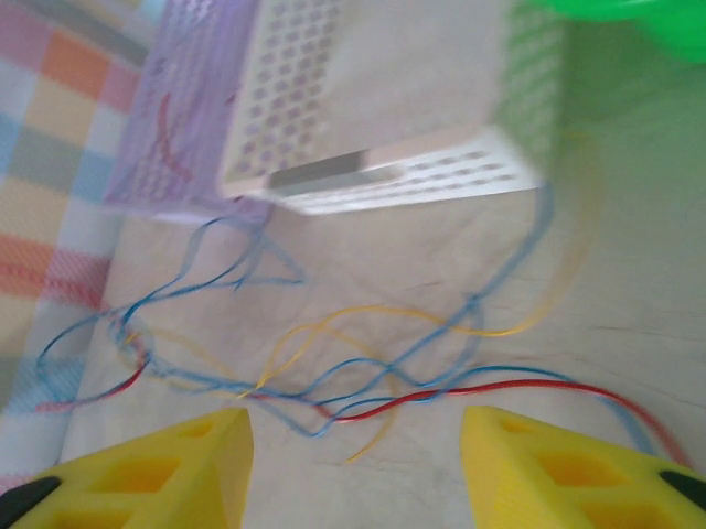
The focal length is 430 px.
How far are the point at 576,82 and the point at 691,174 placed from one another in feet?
0.257

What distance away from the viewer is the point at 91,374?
640 millimetres

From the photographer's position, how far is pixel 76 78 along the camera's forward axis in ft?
2.387

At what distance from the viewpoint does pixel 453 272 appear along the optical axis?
0.825 ft

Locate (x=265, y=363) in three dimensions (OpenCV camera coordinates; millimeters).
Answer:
(-67, 79, 353)

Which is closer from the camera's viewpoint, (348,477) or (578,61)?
(578,61)

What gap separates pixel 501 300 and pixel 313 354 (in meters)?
0.146

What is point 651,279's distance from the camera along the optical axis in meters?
0.183

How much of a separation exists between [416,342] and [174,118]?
0.470 metres

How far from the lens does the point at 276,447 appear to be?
0.320 m

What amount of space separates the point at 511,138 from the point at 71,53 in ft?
2.695

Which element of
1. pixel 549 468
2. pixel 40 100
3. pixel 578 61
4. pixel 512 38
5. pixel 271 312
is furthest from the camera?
pixel 40 100

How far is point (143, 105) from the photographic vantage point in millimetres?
535

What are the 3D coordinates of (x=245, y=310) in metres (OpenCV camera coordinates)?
(-0.093, 0.040, 0.394)

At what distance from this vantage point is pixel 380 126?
0.324 meters

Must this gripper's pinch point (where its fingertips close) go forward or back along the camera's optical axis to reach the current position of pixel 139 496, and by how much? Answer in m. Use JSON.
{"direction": "back", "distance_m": 0.033}

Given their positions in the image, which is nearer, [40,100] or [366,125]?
[366,125]

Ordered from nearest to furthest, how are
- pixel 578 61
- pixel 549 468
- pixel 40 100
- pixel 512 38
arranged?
pixel 549 468 < pixel 512 38 < pixel 578 61 < pixel 40 100

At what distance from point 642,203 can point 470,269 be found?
8.7 centimetres

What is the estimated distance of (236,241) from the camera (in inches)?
17.15

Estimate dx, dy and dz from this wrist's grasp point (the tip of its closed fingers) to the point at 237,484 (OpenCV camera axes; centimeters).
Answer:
(-2.3, 0.8, -0.8)

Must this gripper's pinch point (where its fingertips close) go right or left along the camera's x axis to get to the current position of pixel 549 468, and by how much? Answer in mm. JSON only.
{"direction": "right", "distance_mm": 32}

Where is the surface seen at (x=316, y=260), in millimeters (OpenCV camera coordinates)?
(-25, -4, 341)

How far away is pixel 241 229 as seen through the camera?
435 millimetres

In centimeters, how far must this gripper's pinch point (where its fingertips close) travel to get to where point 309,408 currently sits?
22.5

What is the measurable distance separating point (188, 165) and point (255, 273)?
25.6cm
